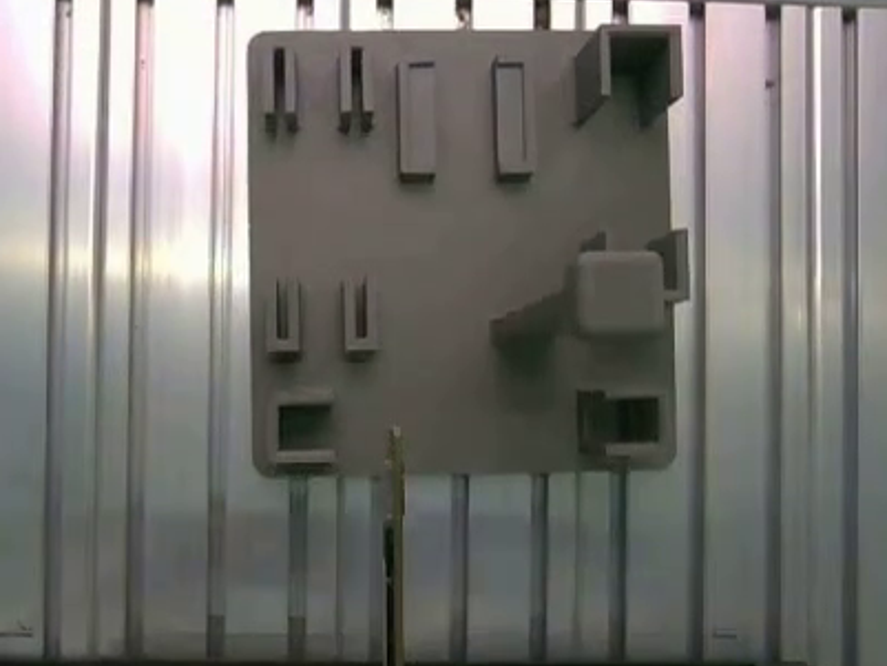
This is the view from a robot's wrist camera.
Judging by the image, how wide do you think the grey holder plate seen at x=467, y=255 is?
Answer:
about 201 millimetres
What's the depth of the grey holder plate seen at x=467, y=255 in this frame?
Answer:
about 427 millimetres
